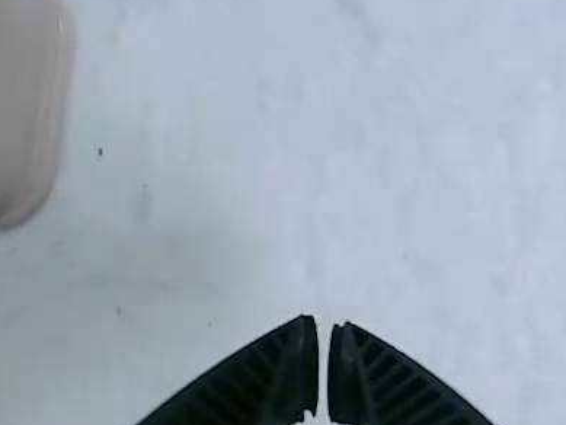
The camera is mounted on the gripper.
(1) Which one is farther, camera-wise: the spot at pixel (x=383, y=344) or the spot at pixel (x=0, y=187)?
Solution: The spot at pixel (x=0, y=187).
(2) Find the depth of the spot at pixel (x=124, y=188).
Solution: 0.198 m.
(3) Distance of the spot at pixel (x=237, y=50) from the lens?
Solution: 0.195 m.
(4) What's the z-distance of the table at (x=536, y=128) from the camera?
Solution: 0.180 m.
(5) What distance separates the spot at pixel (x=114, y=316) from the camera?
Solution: 0.196 m.
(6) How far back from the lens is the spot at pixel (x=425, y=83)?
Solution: 0.186 m.
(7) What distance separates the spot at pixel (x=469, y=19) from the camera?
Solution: 0.185 m.
